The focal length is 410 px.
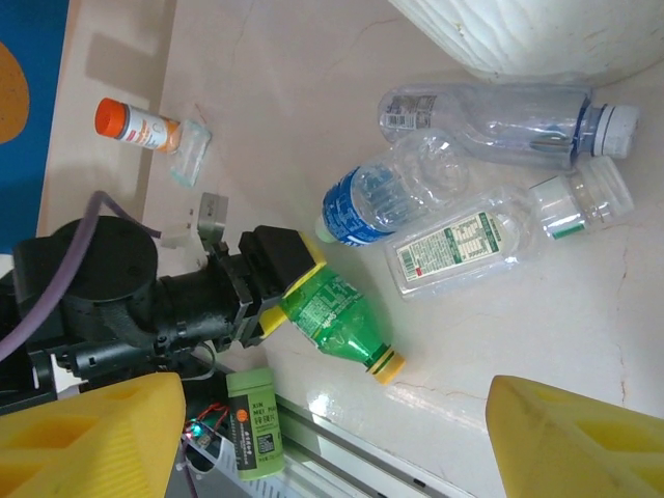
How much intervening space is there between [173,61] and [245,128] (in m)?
0.242

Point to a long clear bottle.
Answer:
[498,109]

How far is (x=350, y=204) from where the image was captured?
332mm

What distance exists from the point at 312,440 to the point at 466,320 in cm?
21.3

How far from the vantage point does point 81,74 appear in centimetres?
64.3

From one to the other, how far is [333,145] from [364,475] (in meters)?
0.332

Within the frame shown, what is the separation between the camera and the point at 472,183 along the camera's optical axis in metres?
0.343

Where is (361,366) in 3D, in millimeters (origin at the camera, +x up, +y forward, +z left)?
(-114, 395, -31)

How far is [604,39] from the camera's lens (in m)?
0.229

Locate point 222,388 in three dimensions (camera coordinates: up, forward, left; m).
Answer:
(-0.174, 0.508, 0.134)

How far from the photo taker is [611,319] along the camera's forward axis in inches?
10.85

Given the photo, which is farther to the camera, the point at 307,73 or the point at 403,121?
the point at 307,73

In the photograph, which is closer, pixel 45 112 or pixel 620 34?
pixel 620 34

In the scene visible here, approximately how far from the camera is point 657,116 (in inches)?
10.59

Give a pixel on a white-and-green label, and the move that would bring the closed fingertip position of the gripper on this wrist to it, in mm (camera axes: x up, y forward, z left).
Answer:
[467, 244], offset (37, 188, -94)

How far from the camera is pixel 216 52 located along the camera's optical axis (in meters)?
0.589

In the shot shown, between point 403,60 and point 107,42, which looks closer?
point 403,60

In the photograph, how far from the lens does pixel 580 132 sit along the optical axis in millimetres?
258

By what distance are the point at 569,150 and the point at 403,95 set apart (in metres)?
0.133
